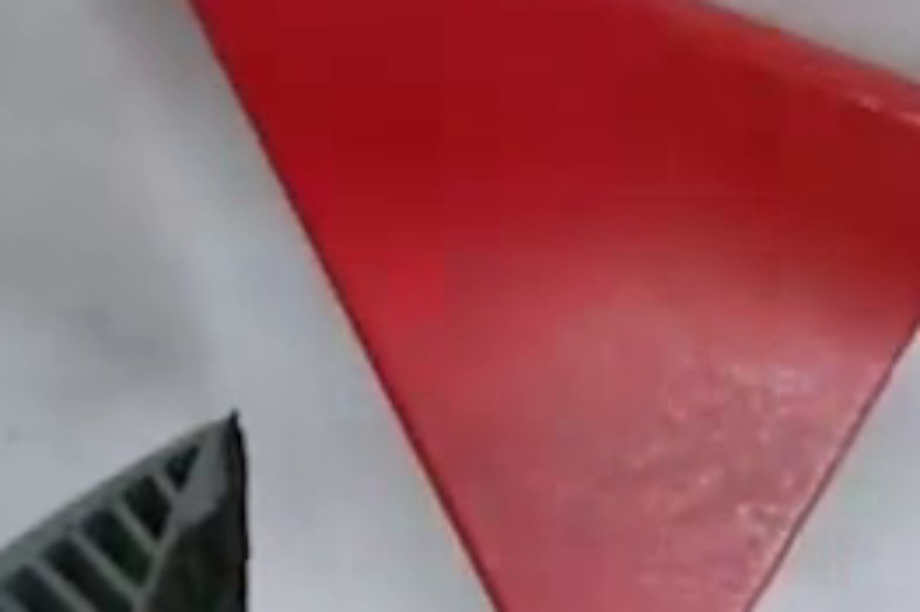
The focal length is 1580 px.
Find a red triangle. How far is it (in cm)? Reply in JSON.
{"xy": [638, 239], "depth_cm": 11.3}
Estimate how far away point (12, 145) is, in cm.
12.0
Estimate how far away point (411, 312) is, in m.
0.115
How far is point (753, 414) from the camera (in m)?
0.118
